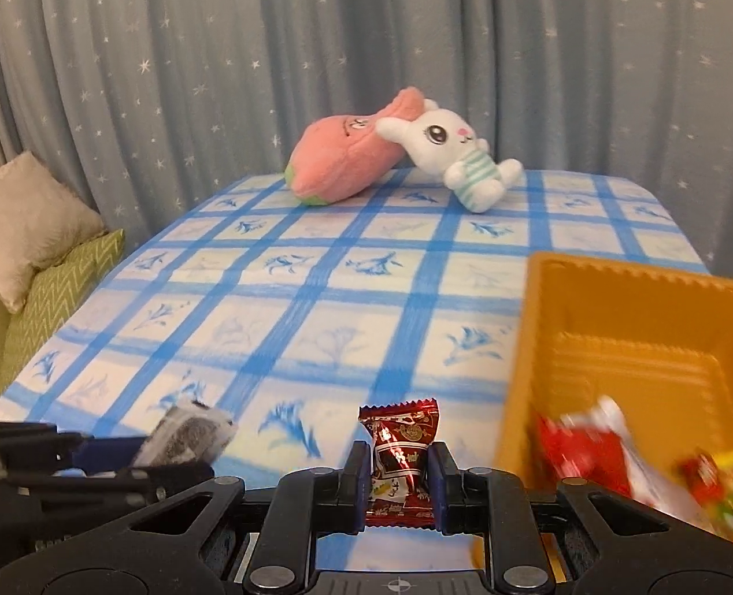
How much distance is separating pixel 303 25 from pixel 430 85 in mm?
281

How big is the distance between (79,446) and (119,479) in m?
0.050

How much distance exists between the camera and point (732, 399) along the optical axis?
0.240 metres

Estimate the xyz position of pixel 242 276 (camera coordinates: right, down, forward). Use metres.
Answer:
(-0.144, -0.026, 0.492)

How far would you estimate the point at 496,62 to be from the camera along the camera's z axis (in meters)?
0.665

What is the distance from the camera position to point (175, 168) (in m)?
0.956

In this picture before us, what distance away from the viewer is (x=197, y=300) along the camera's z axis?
1.532ft

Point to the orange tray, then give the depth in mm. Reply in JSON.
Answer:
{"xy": [654, 296], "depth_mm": 294}

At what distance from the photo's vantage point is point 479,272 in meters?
0.428

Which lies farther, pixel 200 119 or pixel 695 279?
pixel 200 119

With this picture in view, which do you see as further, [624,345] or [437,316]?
[437,316]

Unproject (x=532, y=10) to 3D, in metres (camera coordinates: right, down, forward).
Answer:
(0.261, -0.494, 0.573)

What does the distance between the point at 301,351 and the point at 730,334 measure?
370mm

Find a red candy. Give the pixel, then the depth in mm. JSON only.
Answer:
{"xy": [400, 458], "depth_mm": 130}

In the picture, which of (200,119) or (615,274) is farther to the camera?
(200,119)

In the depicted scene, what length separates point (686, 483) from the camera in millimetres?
195

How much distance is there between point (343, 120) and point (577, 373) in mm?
484

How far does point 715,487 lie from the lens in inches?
6.91

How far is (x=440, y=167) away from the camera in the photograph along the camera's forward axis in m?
0.525
